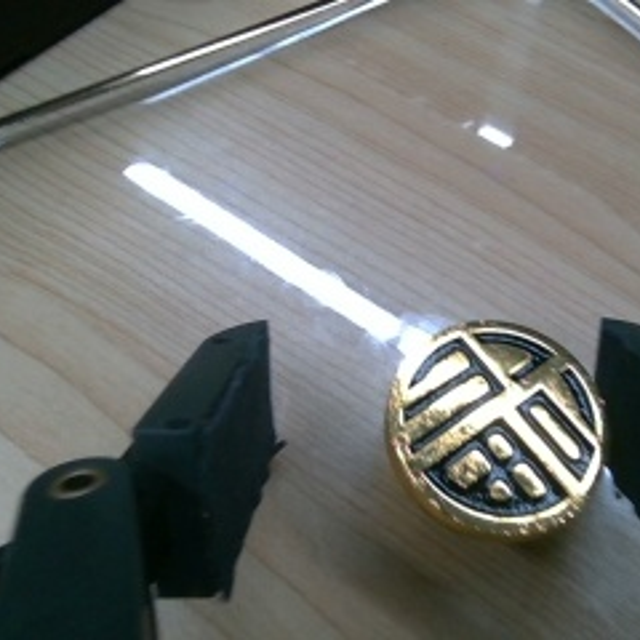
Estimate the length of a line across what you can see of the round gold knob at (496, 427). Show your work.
True span ~ 3.2 cm
Edge pixels: (496, 324), (496, 534)
Apparent span = 534 - 324 = 210 px
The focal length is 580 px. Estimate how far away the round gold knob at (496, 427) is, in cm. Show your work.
Distance from the camera = focal length * true span / apparent span = 580 * 3.2 / 210 = 8.8 cm
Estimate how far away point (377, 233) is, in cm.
13.5
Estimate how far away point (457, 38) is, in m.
0.17
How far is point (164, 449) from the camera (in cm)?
6.3
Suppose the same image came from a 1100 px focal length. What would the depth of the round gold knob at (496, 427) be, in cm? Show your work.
Distance from the camera = focal length * true span / apparent span = 1100 * 3.2 / 210 = 16.8 cm
